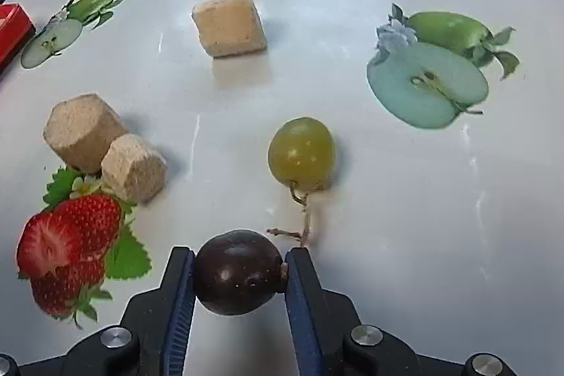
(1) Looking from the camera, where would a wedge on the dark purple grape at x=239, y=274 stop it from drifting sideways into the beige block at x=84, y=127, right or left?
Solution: left
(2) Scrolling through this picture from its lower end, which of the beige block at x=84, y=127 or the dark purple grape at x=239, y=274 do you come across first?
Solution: the dark purple grape
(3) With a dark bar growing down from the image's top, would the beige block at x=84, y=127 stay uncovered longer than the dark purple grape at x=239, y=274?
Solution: no
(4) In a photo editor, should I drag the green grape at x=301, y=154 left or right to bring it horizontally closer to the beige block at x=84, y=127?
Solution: left
